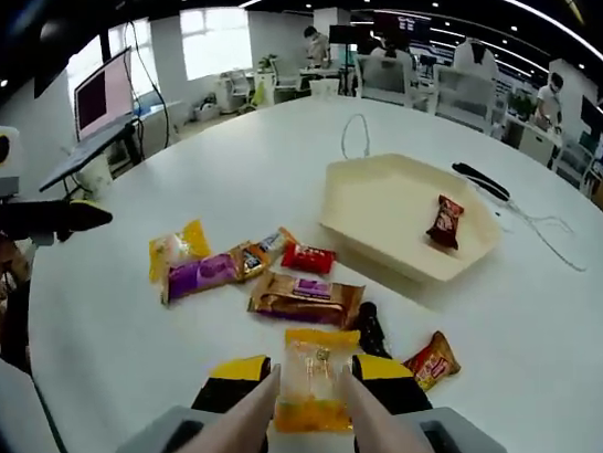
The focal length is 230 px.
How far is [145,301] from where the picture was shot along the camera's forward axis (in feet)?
0.60

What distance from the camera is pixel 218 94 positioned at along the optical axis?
3922 mm

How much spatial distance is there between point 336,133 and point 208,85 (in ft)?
16.31

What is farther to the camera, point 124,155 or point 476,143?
point 124,155

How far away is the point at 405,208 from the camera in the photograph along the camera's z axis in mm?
254

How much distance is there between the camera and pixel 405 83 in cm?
135.7

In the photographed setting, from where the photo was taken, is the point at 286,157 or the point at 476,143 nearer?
the point at 286,157

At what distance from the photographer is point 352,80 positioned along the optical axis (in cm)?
324.2

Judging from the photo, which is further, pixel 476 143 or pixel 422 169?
pixel 476 143

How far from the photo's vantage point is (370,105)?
0.73m

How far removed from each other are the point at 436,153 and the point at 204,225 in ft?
1.43

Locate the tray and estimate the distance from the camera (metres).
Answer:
[398,212], 0.249 metres

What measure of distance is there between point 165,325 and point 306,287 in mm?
128

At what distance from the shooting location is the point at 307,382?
0.391 feet

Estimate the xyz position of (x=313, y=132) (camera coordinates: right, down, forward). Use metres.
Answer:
(0.024, -0.209, 0.485)

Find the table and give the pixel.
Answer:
(572, 340)

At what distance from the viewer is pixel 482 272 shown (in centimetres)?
18.1

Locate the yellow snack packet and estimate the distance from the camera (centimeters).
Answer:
(311,381), 12.0 centimeters

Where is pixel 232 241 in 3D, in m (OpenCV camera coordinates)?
(-0.072, 0.015, 0.236)

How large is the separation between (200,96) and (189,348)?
522.1cm
